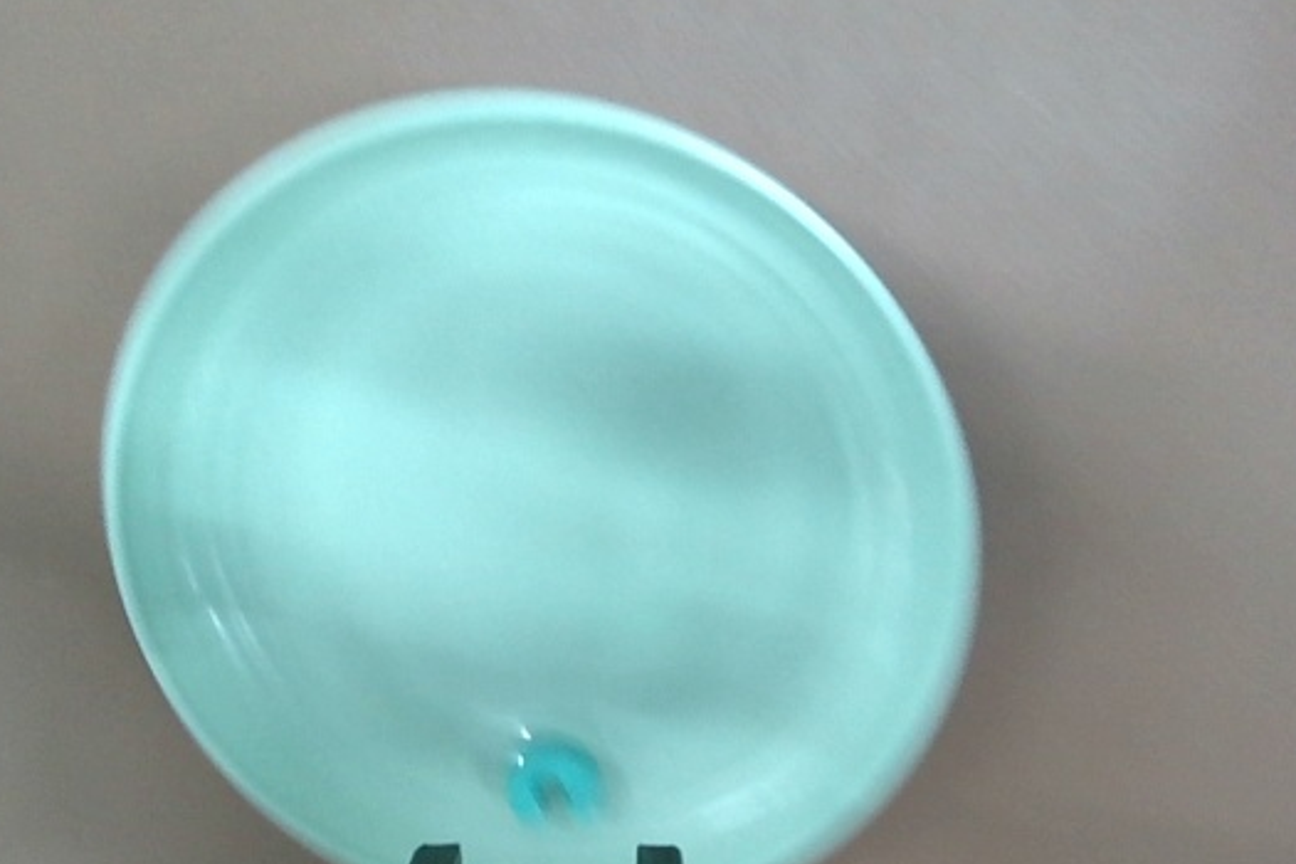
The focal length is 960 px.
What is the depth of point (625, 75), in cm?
19.9
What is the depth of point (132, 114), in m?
0.21
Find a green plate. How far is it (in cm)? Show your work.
Location: (539, 494)
Opposite edges: (105, 464), (975, 524)
Apparent size = √((975 - 105)² + (524 - 464)²) = 872 px
True size ≈ 19.1 cm
Depth = focal length × true size / apparent size = 960 × 19.1 / 872 = 21.0 cm
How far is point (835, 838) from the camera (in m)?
0.23
